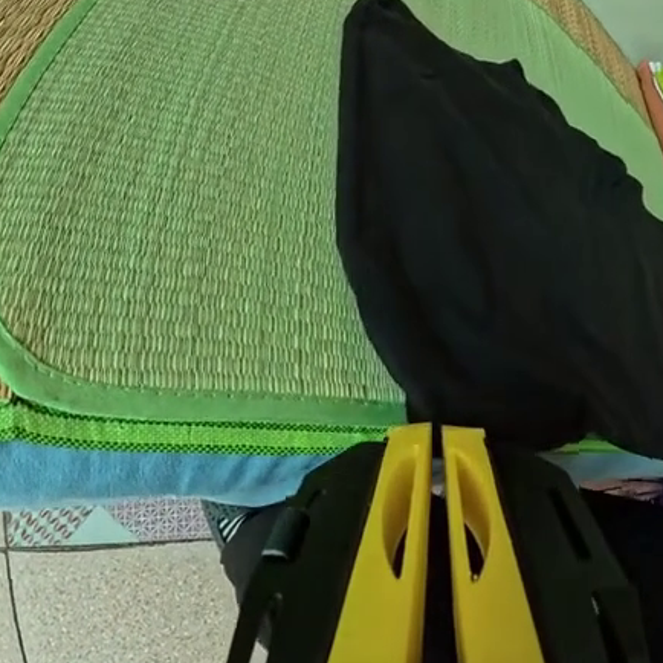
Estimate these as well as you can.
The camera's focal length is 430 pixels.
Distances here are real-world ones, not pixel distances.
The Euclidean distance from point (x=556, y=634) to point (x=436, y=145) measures 36.5 cm.
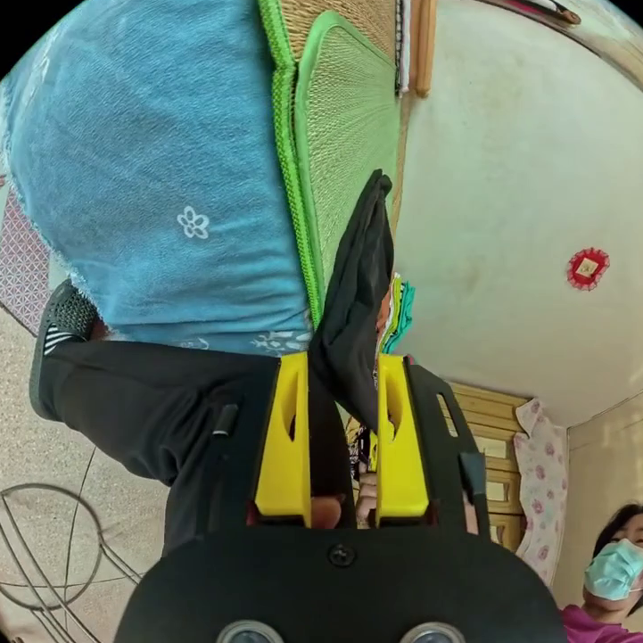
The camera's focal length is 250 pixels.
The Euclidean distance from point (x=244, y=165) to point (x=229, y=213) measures 3.5 cm.
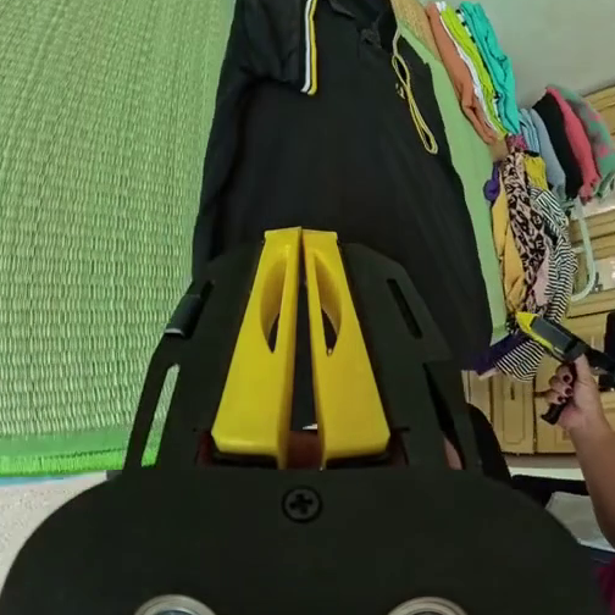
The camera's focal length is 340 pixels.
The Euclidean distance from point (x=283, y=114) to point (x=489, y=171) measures 98.7 cm.
